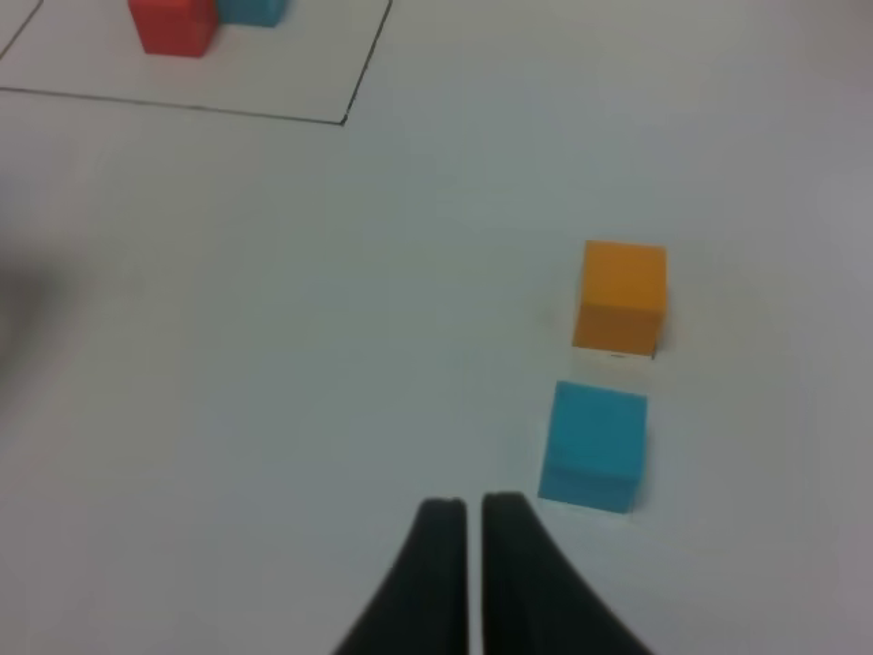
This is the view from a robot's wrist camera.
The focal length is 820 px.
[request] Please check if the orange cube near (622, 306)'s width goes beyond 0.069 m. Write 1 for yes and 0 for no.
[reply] 0
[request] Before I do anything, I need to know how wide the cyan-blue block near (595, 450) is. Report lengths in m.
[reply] 0.040 m
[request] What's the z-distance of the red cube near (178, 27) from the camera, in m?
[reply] 0.537 m
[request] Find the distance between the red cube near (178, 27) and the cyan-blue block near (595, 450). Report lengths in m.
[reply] 0.388 m
